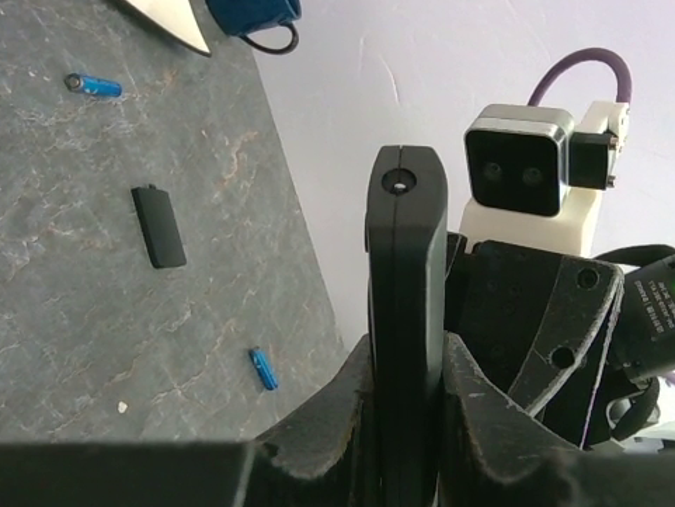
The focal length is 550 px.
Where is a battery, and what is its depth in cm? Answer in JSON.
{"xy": [84, 84], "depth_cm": 34.1}
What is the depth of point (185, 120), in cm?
47.7
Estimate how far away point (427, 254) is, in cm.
8.4
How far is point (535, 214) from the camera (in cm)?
24.4
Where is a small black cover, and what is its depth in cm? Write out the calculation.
Location: (153, 201)
Edge pixels: (148, 185), (170, 267)
Size in pixels = sqrt((170 - 148)^2 + (267 - 185)^2) = 85 px
Real size: about 5.9 cm
Distance from the camera = focal length * real size / size in pixels = 550 * 5.9 / 85 = 38.2 cm
